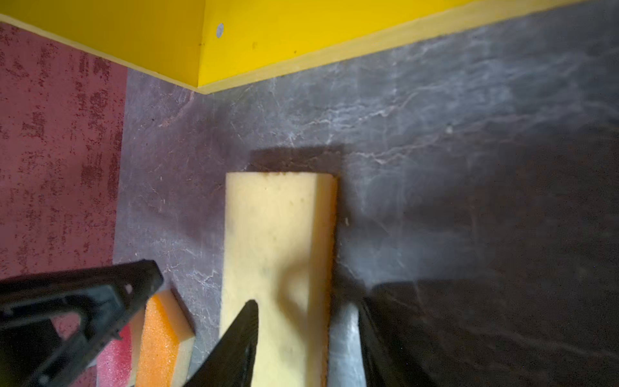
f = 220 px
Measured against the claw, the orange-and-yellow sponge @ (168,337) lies left.
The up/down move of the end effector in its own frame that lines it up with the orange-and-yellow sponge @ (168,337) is 4.4 in down.
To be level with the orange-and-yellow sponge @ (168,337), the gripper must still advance 2.2 in.
